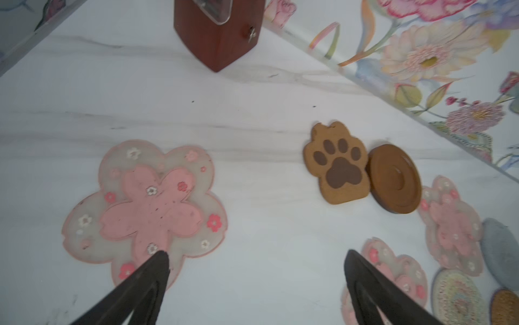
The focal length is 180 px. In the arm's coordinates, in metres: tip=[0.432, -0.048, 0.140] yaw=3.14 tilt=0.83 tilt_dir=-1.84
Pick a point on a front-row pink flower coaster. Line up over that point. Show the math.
Front-row pink flower coaster: pixel (154, 209)
Going straight down, the gripper lands at: (224, 242)
Offset right in the picture ≈ -0.078 m
Offset up in the picture ≈ 0.033 m
Picture right, in the arm's axes = (cos(yaw), sin(yaw)) = (cos(3.14), sin(3.14)) = (-1.000, 0.002)
Picture up, in the arm's axes = (-sin(yaw), cos(yaw)) = (-0.002, -1.000)
Move = offset right × picture right + offset up × picture up = -0.078 × (-1.000, 0.002) + 0.033 × (-0.002, -1.000) = (0.078, -0.033) m
Goal = tip + move = (0.432, -0.048) + (0.078, -0.033) = (0.510, -0.081) m
Distance to move = √(0.078² + (-0.033)²) = 0.085 m
Lined up before the move (within 0.02 m)? 0.085 ≥ 0.02, so no
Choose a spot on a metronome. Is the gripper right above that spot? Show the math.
Metronome: pixel (217, 26)
Going straight down, the gripper lands at: (224, 242)
Offset right in the picture ≈ -0.027 m
Offset up in the picture ≈ 0.229 m
Picture right, in the arm's axes = (cos(yaw), sin(yaw)) = (cos(3.14), sin(3.14)) = (-1.000, 0.002)
Picture up, in the arm's axes = (-sin(yaw), cos(yaw)) = (-0.002, -1.000)
Move = offset right × picture right + offset up × picture up = -0.027 × (-1.000, 0.002) + 0.229 × (-0.002, -1.000) = (0.027, -0.229) m
Goal = tip + move = (0.432, -0.048) + (0.027, -0.229) = (0.459, -0.277) m
Distance to move = √(0.027² + (-0.229)²) = 0.231 m
Lined up (within 0.02 m)? 0.231 ≥ 0.02, so no
